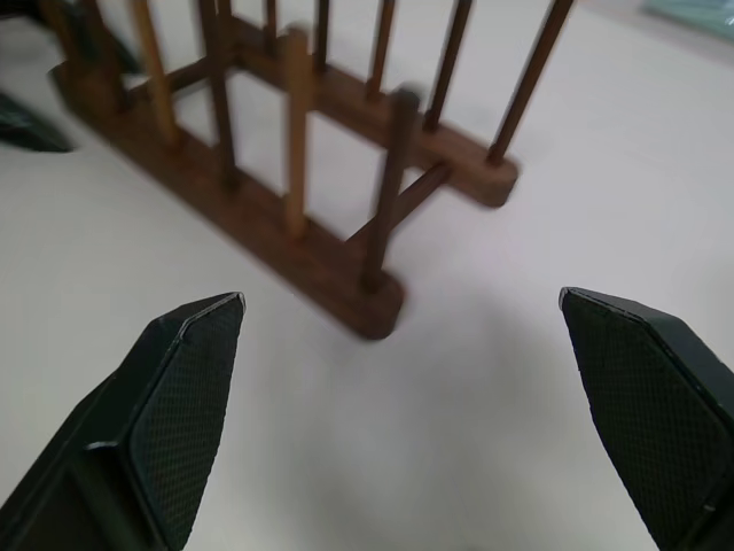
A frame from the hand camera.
pixel <196, 254> distance from lens ... 0.188 metres.
pixel <430, 320> camera depth ... 0.177 metres.
range delta pixel <78, 94> minus pixel <687, 512> ... 0.160 metres.
camera range to pixel <598, 346> ... 0.087 metres.
pixel <701, 397> distance to camera ... 0.061 metres.
